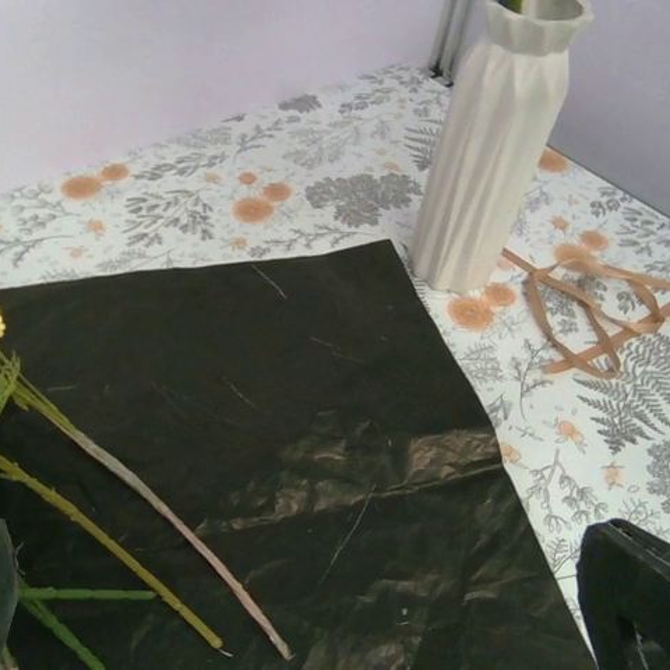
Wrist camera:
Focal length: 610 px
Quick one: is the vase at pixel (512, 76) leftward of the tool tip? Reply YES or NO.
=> NO
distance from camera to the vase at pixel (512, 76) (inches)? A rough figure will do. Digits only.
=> 16
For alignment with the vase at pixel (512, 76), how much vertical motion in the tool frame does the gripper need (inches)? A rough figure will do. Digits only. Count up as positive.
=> 2
